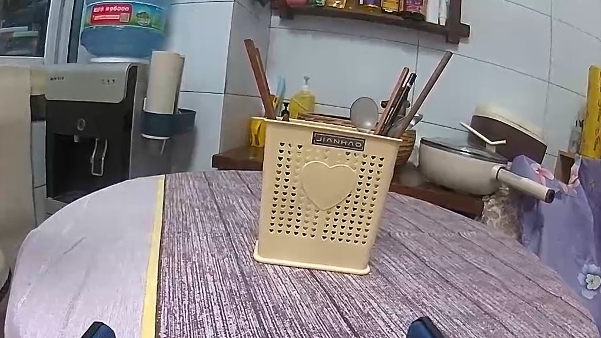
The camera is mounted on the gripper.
Say the depth of the spoon. (Unit: centimeters) Somewhere near 39.4 cm.
Grasp planning: width of the cream utensil holder? (Unit: centimeters) I'd put it at 13.0 cm.
From the round table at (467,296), how far is the spoon at (364,113)? (Unit: centimeters) They're about 24.3 cm apart.
What's the range from the camera to the round table? (Unit: centimeters) The depth is 35.9 cm.
